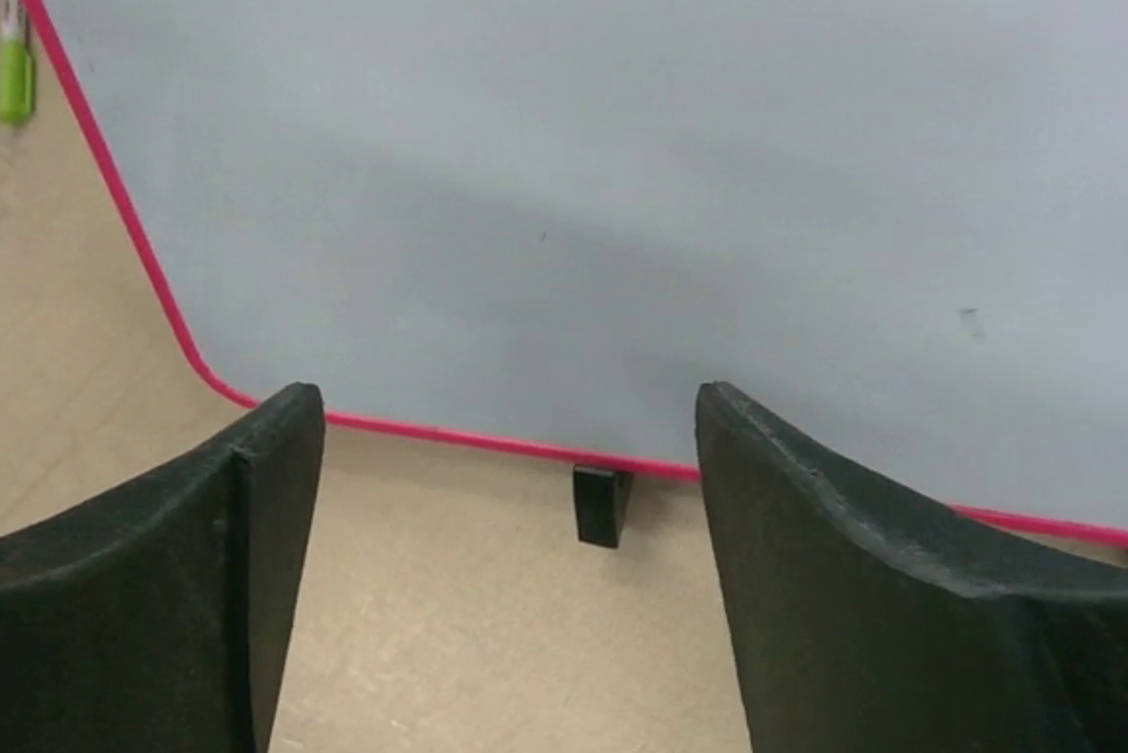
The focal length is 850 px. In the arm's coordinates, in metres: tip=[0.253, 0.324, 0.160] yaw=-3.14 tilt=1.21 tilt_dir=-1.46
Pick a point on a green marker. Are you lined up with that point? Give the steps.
Green marker: at (16, 65)
Spot straight below the gripper: (626, 475)
Gap right in the picture: about -0.289 m
Gap up in the picture: about 0.203 m
Picture right, in the arm's axes = (cos(yaw), sin(yaw)) = (cos(-3.14), sin(-3.14)) = (-1.000, -0.002)
Picture up, in the arm's axes = (-sin(yaw), cos(yaw)) = (0.002, -1.000)
Move = gap right * picture right + gap up * picture up = -0.289 * (-1.000, -0.002) + 0.203 * (0.002, -1.000) = (0.289, -0.202) m
New position = tip + move = (0.253, 0.324) + (0.289, -0.202) = (0.542, 0.122) m
Distance to move = sqrt(0.289^2 + (-0.202)^2) = 0.353 m
Lined up (within 0.02 m)? 0.353 >= 0.02, so no
